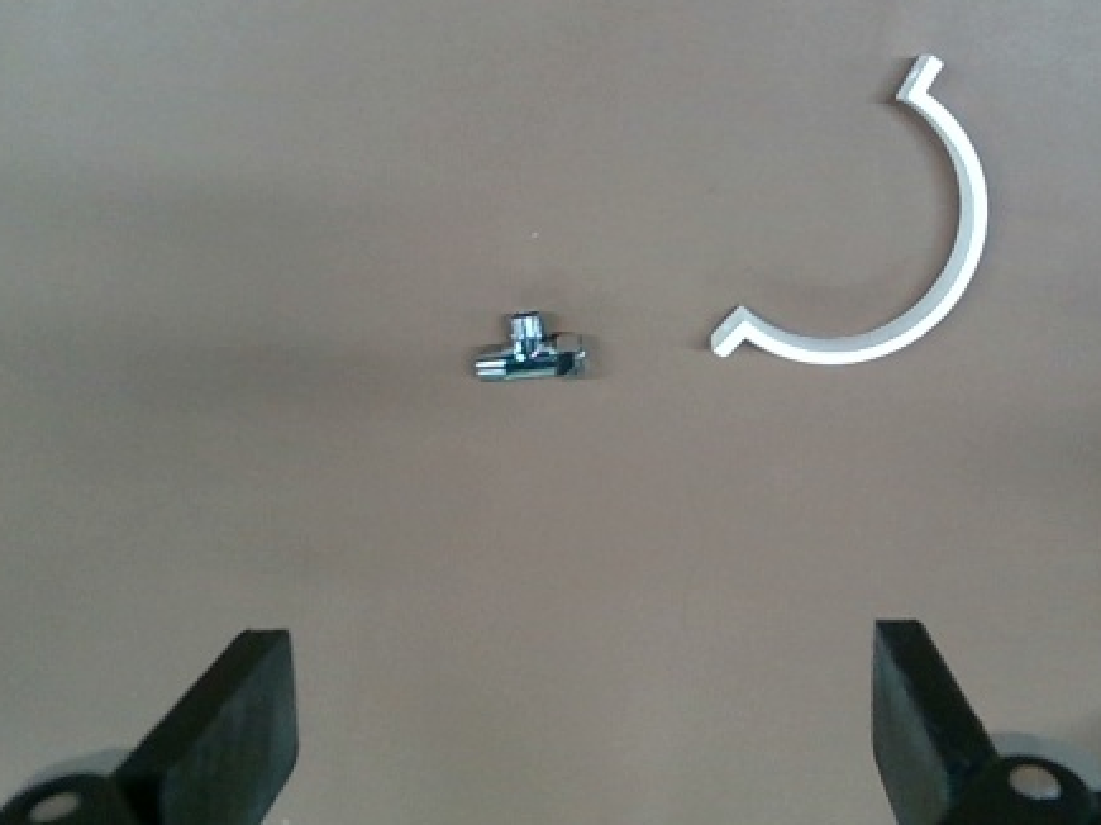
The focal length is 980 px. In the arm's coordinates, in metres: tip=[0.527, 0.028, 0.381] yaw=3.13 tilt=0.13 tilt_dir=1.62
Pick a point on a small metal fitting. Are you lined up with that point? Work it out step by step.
Small metal fitting: at (525, 353)
Going straight down, the gripper lands at: (625, 236)
Gap right in the image ≈ -0.056 m
Gap up in the image ≈ -0.060 m
Image right, in the arm's axes = (cos(yaw), sin(yaw)) = (cos(3.13), sin(3.13)) = (-1.000, 0.012)
Image up, in the arm's axes = (-sin(yaw), cos(yaw)) = (-0.012, -1.000)
Move = gap right * image right + gap up * image up = -0.056 * (-1.000, 0.012) + (-0.060) * (-0.012, -1.000) = (0.057, 0.059) m
Goal = tip + move = (0.527, 0.028) + (0.057, 0.059) = (0.584, 0.087) m
Distance to move = sqrt(0.057^2 + 0.059^2) = 0.082 m
Lined up (within 0.02 m)? 0.082 >= 0.02, so no
